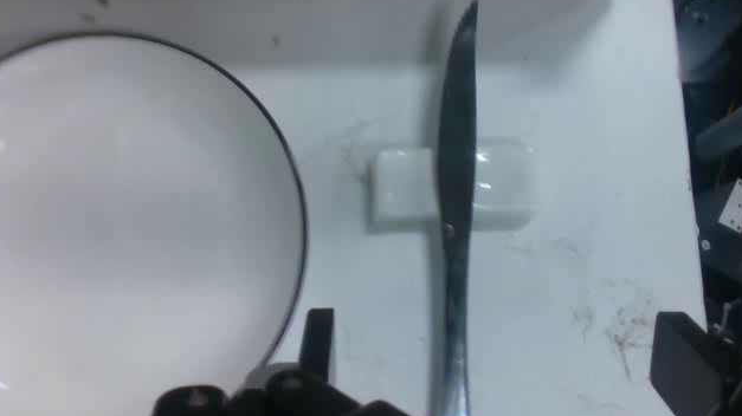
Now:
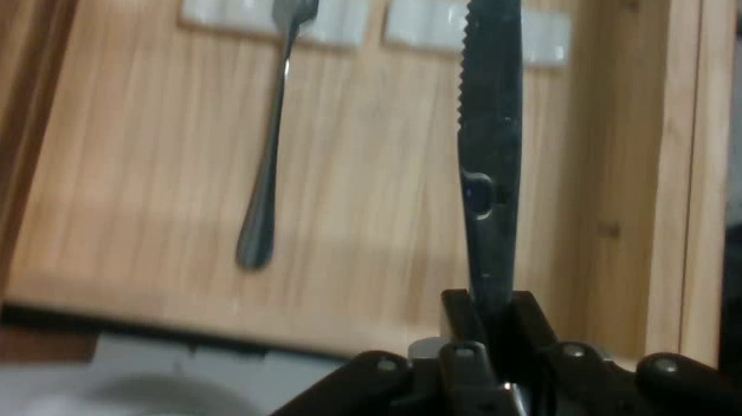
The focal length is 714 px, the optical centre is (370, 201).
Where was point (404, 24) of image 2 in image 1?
out of view
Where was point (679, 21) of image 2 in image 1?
out of view
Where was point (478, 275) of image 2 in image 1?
moved
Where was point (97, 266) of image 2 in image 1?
out of view
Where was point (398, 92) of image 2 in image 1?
out of view
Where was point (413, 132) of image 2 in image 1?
out of view
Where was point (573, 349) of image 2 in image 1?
on the gripper
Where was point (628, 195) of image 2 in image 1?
out of view
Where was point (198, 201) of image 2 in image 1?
out of view
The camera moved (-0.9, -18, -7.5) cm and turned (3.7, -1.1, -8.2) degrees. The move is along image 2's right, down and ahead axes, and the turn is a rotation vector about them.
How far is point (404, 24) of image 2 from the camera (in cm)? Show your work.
Same point in image 1: out of view, so can't triangulate
Depth ~ 44.5 cm
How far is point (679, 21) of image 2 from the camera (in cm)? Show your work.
Same point in image 1: out of view, so can't triangulate
Depth ~ 36.3 cm
